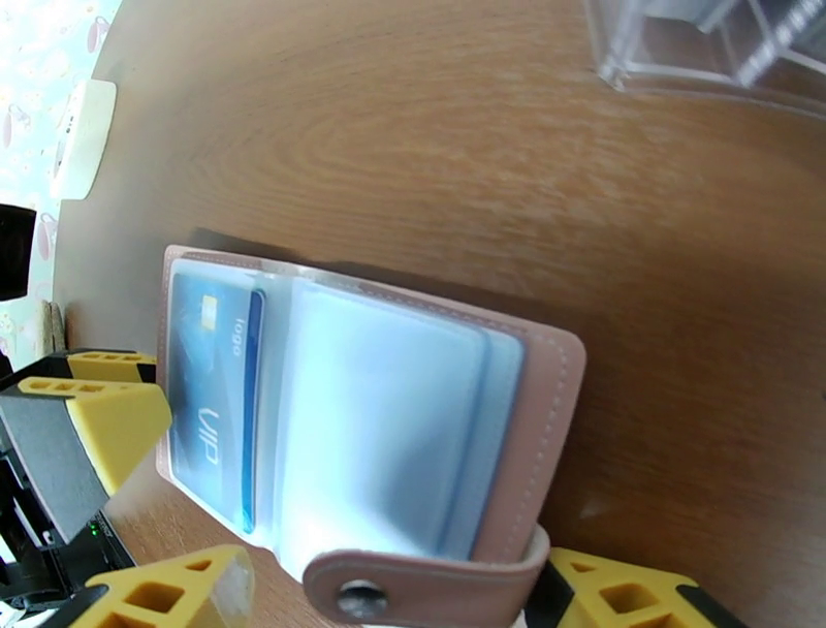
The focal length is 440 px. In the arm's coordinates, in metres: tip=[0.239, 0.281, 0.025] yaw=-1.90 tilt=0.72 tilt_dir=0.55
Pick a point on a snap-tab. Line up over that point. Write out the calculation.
Snap-tab: pixel (356, 591)
Going straight down, the gripper lands at: (415, 558)
Offset right in the image: about 0.002 m
Offset up in the image: about 0.005 m (as if seen from straight overhead; perspective puts the point's pixel below the landing spot)
Image right, in the arm's axes = (cos(yaw), sin(yaw)) = (cos(-1.90), sin(-1.90)) = (-0.323, -0.946)
Image up, in the arm's axes = (-sin(yaw), cos(yaw)) = (0.946, -0.323)
Move = offset right * image right + offset up * image up = 0.002 * (-0.323, -0.946) + 0.005 * (0.946, -0.323) = (0.004, -0.004) m
Goal = tip + move = (0.239, 0.281) + (0.004, -0.004) = (0.243, 0.277) m
Length of the move = sqrt(0.004^2 + (-0.004)^2) = 0.006 m
Already lined up (within 0.02 m)? 0.006 < 0.02, so yes
